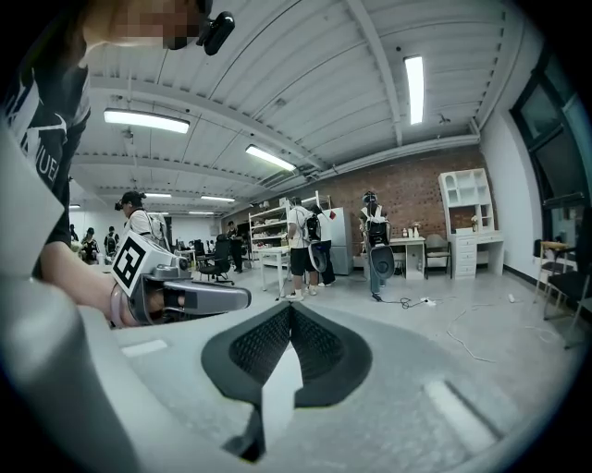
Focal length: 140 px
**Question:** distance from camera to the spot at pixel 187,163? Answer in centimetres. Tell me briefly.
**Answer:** The distance between the lens and the spot at pixel 187,163 is 262.3 cm.

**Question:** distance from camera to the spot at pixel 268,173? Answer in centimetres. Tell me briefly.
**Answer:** The distance between the lens and the spot at pixel 268,173 is 386.8 cm.

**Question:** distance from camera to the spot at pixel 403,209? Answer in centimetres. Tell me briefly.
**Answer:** The distance between the lens and the spot at pixel 403,209 is 255.3 cm.

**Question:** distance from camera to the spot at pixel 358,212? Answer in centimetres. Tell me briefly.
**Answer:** The distance between the lens and the spot at pixel 358,212 is 321.2 cm.

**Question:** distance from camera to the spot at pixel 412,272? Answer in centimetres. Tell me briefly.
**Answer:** The distance between the lens and the spot at pixel 412,272 is 215.5 cm.

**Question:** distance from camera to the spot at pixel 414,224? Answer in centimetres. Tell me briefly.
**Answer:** The distance between the lens and the spot at pixel 414,224 is 241.4 cm.

